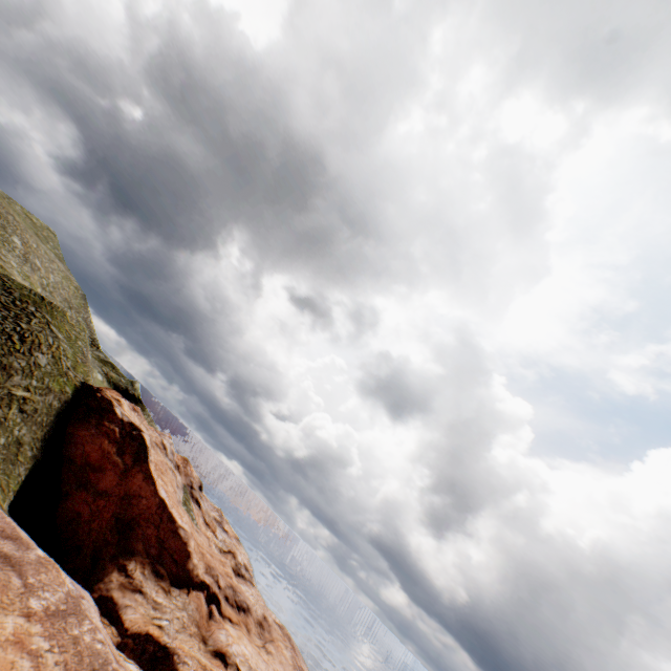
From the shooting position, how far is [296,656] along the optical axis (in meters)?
41.6

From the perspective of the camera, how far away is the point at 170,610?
30.5 m

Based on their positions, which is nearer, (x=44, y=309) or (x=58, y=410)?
(x=58, y=410)

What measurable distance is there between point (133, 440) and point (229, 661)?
75.7ft

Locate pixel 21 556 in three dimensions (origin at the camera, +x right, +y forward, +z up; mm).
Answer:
(-18163, 19406, -12766)

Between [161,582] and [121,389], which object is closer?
[161,582]

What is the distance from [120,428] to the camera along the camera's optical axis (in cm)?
3688

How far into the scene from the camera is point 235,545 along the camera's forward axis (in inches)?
2085

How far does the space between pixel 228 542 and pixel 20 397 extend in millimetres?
35978

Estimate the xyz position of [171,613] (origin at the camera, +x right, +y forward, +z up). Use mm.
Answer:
(-14832, 30328, -25163)

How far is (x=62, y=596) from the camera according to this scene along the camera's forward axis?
1920 cm

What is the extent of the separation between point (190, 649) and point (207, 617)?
227 inches

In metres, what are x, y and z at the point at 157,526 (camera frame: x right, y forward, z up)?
(-17.99, 33.97, -19.37)

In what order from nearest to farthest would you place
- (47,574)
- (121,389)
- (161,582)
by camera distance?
(47,574)
(161,582)
(121,389)

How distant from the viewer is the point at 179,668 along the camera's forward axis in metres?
25.8

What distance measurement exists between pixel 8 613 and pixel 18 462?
16093 millimetres

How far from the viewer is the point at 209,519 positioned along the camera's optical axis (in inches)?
2020

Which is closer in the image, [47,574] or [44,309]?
[47,574]

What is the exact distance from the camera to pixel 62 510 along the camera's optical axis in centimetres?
3055

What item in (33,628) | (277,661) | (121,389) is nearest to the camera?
(33,628)

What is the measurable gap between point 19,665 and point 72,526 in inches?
679

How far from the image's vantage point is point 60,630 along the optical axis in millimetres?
17656

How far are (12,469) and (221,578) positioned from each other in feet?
78.3
